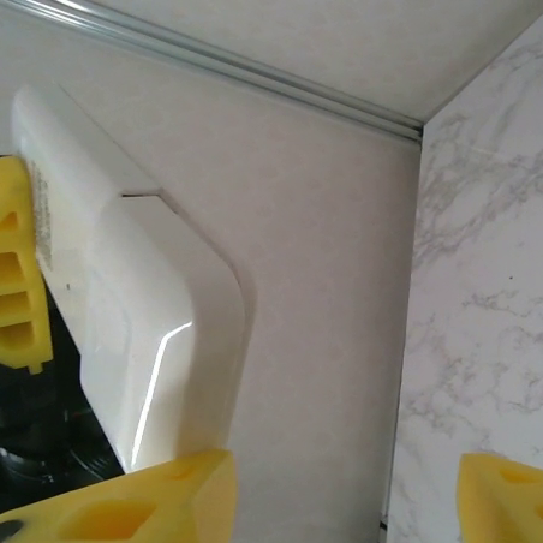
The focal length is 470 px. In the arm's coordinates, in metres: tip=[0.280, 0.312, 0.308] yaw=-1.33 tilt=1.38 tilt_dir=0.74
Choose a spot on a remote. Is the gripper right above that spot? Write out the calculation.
Remote: at (115, 324)
Spot straight below the gripper: (346, 474)
Error right in the image: about 0.006 m (measured in the arm's xy plane; from this camera angle, the point appears left of the landing spot)
Error up in the image: about 0.020 m
Image right, in the arm's axes = (cos(yaw), sin(yaw)) = (cos(-1.33), sin(-1.33)) = (0.238, -0.971)
Image up, in the arm's axes = (-sin(yaw), cos(yaw)) = (0.971, 0.238)
Move = error right * image right + error up * image up = 0.006 * (0.238, -0.971) + 0.020 * (0.971, 0.238) = (0.021, -0.001) m
Target = tip + move = (0.280, 0.312) + (0.021, -0.001) = (0.301, 0.311) m
Length of the move = sqrt(0.021^2 + (-0.001)^2) = 0.021 m
Lined up (within 0.02 m)? 0.021 >= 0.02, so no
